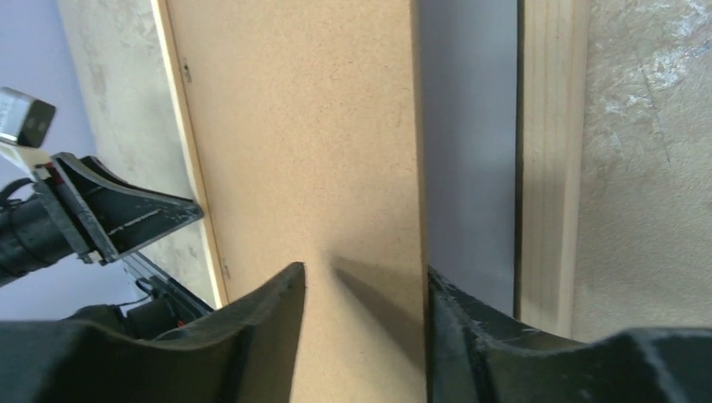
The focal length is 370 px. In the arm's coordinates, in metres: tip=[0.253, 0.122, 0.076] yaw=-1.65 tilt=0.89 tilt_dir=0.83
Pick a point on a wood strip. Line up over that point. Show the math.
Wood strip: at (555, 35)
Going straight down, the gripper lands at: (358, 271)
Error right in the picture ≈ 0.043 m
Error up in the picture ≈ 0.091 m
Picture right, in the arm's axes = (cos(yaw), sin(yaw)) = (cos(-1.65), sin(-1.65)) = (-0.079, -0.997)
Picture up, in the arm's axes = (-sin(yaw), cos(yaw)) = (0.997, -0.079)
Move = error right × picture right + error up × picture up = 0.043 × (-0.079, -0.997) + 0.091 × (0.997, -0.079) = (0.087, -0.050) m
Target = tip + move = (0.253, 0.122) + (0.087, -0.050) = (0.340, 0.072) m
Distance to move = √(0.087² + (-0.050)²) = 0.100 m
Lined up already (within 0.02 m)? 0.100 ≥ 0.02, so no
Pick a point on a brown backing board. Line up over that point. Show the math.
Brown backing board: at (300, 66)
Going straight down, the gripper lands at: (358, 271)
Error right in the picture ≈ -0.035 m
Error up in the picture ≈ 0.079 m
Picture right, in the arm's axes = (cos(yaw), sin(yaw)) = (cos(-1.65), sin(-1.65)) = (-0.079, -0.997)
Picture up, in the arm's axes = (-sin(yaw), cos(yaw)) = (0.997, -0.079)
Move = error right × picture right + error up × picture up = -0.035 × (-0.079, -0.997) + 0.079 × (0.997, -0.079) = (0.082, 0.029) m
Target = tip + move = (0.253, 0.122) + (0.082, 0.029) = (0.335, 0.151) m
Distance to move = √(0.082² + 0.029²) = 0.087 m
Lined up already (within 0.02 m)? 0.087 ≥ 0.02, so no
